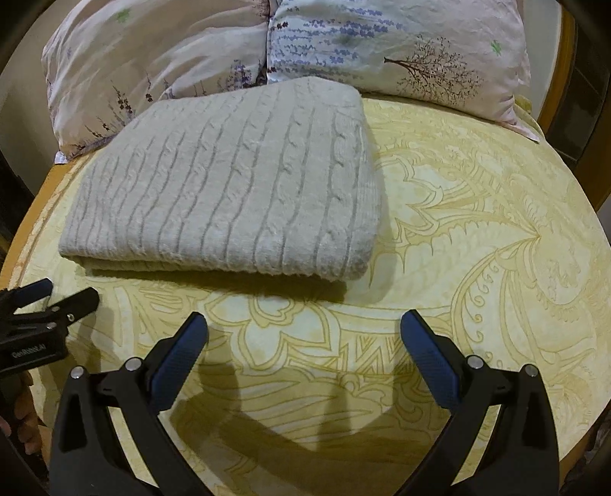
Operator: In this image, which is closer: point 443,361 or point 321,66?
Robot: point 443,361
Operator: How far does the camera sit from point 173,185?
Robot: 120 mm
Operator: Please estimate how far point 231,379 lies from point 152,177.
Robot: 129 mm
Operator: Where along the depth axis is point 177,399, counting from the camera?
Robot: 94 mm
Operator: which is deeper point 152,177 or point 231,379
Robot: point 152,177
